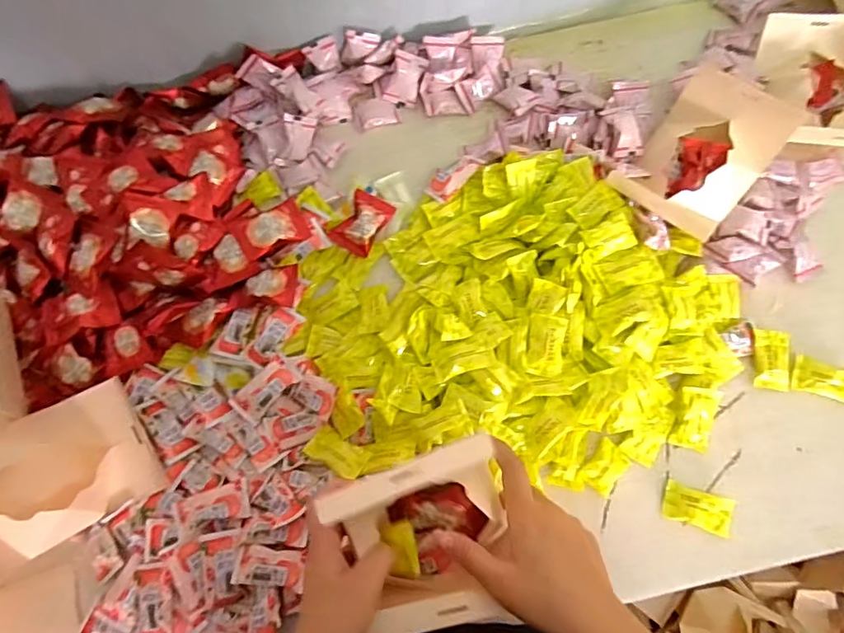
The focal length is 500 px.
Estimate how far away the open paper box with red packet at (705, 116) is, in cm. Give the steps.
Opposite edges: (758, 85), (652, 213)
Actual size ≈ 19.0 cm
Size in the image = √((758 − 652)² + (213 − 85)²) = 166 px
Depth = focal length × actual size ÷ size in the image = 500 × 19.0 ÷ 166 = 57.2 cm
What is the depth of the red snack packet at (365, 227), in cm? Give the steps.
Opposite edges: (378, 196), (344, 248)
Actual size ≈ 7.5 cm
Size in the image = √((378 − 344)² + (248 − 196)²) = 62 px
Depth = focal length × actual size ÷ size in the image = 500 × 7.5 ÷ 62 = 60.5 cm
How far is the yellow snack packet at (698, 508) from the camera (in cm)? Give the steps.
Opposite edges: (662, 497), (732, 520)
Actual size ≈ 7.5 cm
Size in the image = √((732 − 662)² + (520 − 497)²) = 74 px
Depth = focal length × actual size ÷ size in the image = 500 × 7.5 ÷ 74 = 50.7 cm
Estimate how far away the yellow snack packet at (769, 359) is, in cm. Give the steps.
Opposite edges: (771, 330), (771, 390)
Actual size ≈ 6.5 cm
Size in the image = 390 − 330 = 60 px
Depth = focal length × actual size ÷ size in the image = 500 × 6.5 ÷ 60 = 54.2 cm
